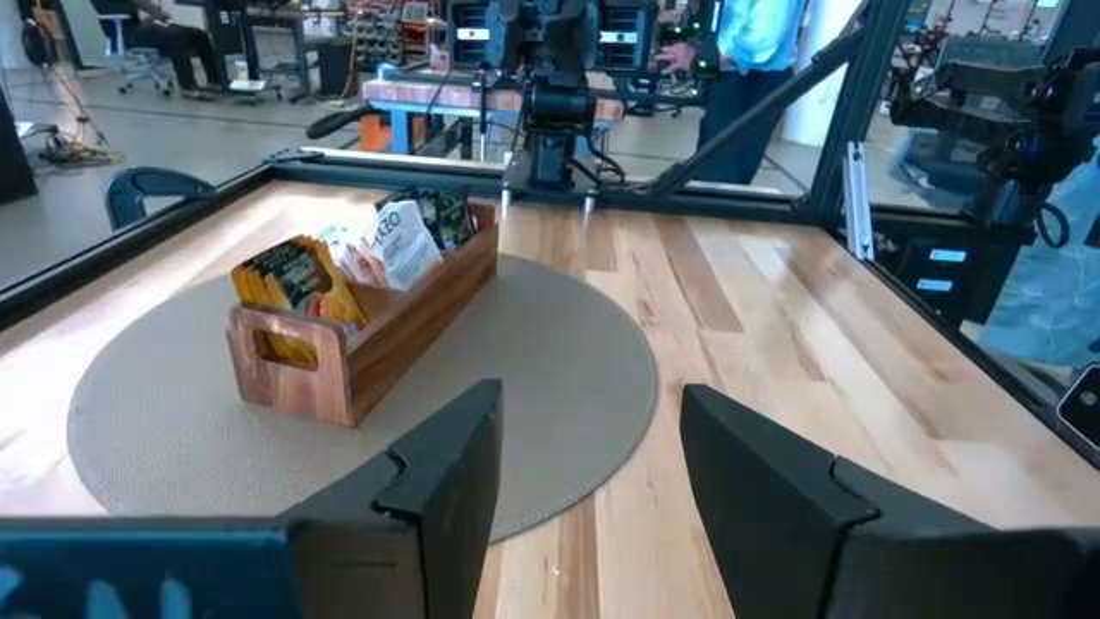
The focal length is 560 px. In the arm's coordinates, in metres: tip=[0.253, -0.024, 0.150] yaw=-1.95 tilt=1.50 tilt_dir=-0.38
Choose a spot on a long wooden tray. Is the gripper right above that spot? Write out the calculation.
Long wooden tray: at (421, 313)
Spot straight below the gripper: below the image
Gap right in the image ≈ -0.095 m
Gap up in the image ≈ 0.256 m
Image right, in the arm's axes = (cos(yaw), sin(yaw)) = (cos(-1.95), sin(-1.95)) = (-0.370, -0.929)
Image up, in the arm's axes = (-sin(yaw), cos(yaw)) = (0.929, -0.370)
Move = gap right × image right + gap up × image up = -0.095 × (-0.370, -0.929) + 0.256 × (0.929, -0.370) = (0.273, -0.006) m
Goal = tip + move = (0.253, -0.024) + (0.273, -0.006) = (0.526, -0.030) m
Distance to move = √(0.273² + (-0.006)²) = 0.273 m
Lined up (within 0.02 m)? 0.273 ≥ 0.02, so no
